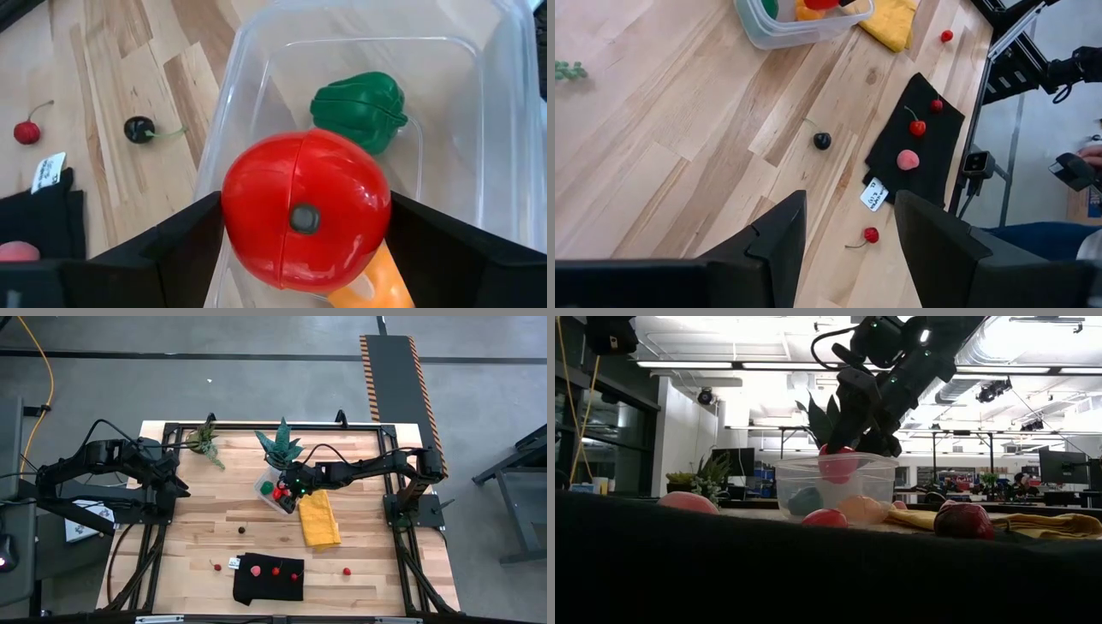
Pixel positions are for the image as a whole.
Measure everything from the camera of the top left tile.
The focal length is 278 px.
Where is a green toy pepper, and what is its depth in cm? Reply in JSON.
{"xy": [359, 109], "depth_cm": 15.5}
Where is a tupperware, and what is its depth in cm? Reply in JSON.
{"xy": [248, 77], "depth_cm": 23.3}
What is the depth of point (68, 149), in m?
0.277
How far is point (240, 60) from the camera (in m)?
0.241
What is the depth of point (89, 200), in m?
0.250
